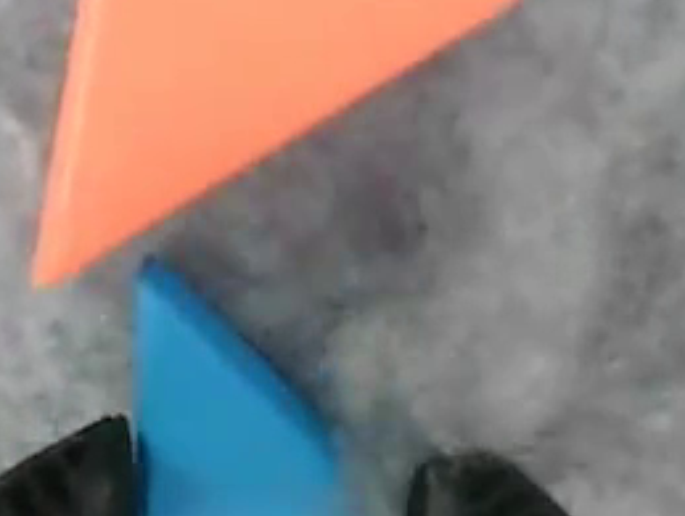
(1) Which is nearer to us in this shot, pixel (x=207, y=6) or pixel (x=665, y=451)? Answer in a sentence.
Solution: Pretty sure it's pixel (x=207, y=6).
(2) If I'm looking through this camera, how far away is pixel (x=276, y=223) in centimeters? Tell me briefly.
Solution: About 11.4 centimetres.
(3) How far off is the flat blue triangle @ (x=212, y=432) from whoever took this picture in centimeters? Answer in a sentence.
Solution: The flat blue triangle @ (x=212, y=432) sits about 11.4 centimetres away.
